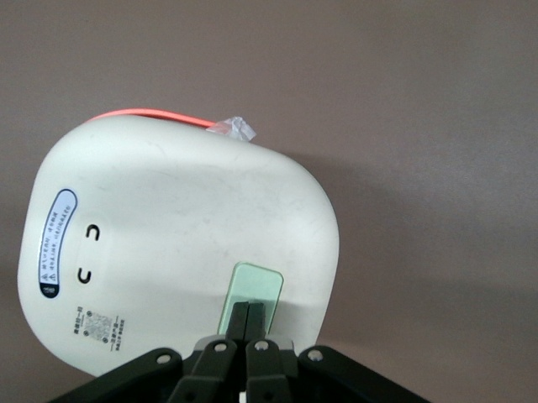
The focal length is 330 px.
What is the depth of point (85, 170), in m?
0.170
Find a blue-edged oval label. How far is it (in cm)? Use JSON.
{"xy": [56, 242], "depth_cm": 17.6}
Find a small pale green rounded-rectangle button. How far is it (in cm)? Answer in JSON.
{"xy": [251, 290], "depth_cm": 16.0}
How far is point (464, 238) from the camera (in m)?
0.317
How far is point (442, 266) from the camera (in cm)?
32.1
